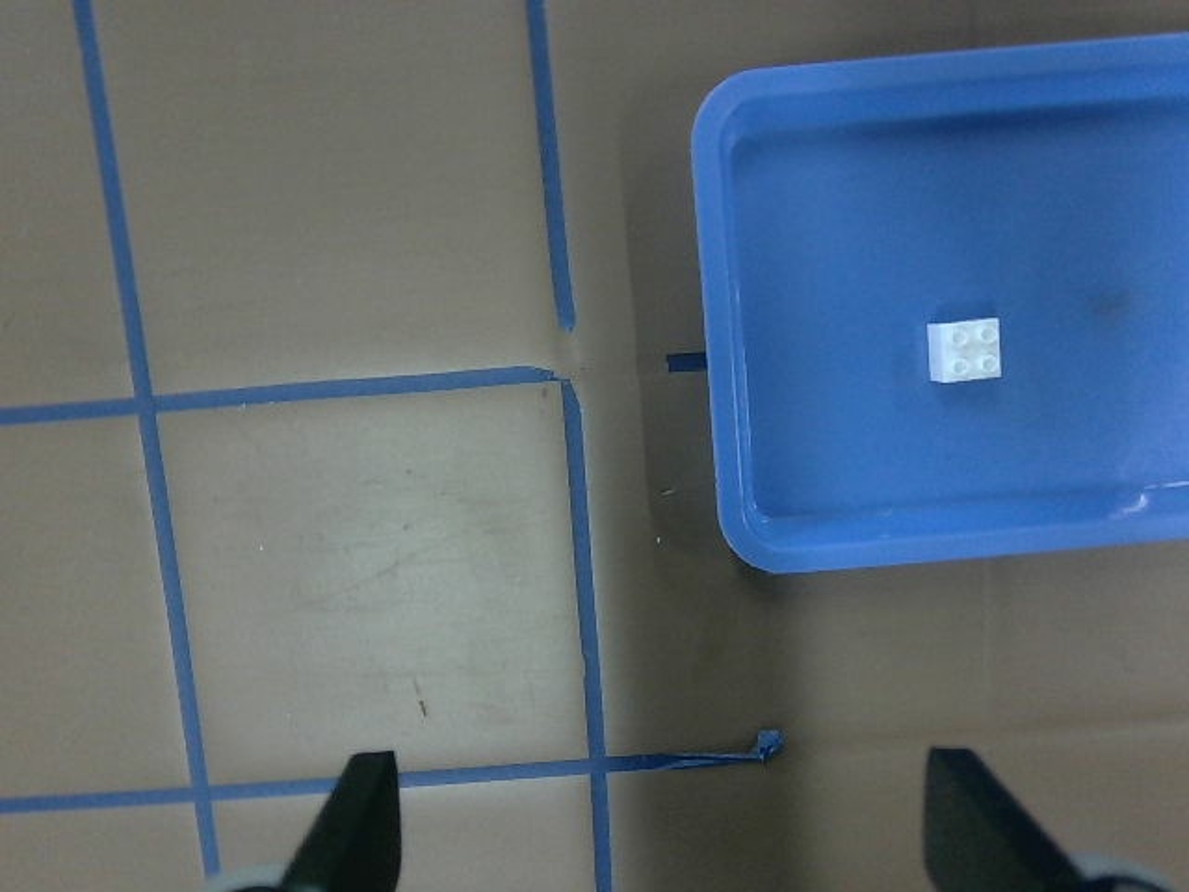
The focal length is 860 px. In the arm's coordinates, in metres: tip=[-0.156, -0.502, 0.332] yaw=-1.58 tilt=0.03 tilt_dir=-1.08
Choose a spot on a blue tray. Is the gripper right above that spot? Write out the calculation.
Blue tray: pixel (885, 196)
Going straight down, the gripper lands at: (609, 490)
Gap right in the picture ≈ 0.156 m
Gap up in the picture ≈ 0.163 m
Picture right, in the arm's axes = (cos(yaw), sin(yaw)) = (cos(-1.58), sin(-1.58)) = (-0.009, -1.000)
Picture up, in the arm's axes = (-sin(yaw), cos(yaw)) = (1.000, -0.009)
Move = gap right · picture right + gap up · picture up = 0.156 · (-0.009, -1.000) + 0.163 · (1.000, -0.009) = (0.162, -0.157) m
New position = tip + move = (-0.156, -0.502) + (0.162, -0.157) = (0.006, -0.659) m
Distance to move = √(0.162² + (-0.157)²) = 0.226 m
Lined up (within 0.02 m)? 0.226 ≥ 0.02, so no
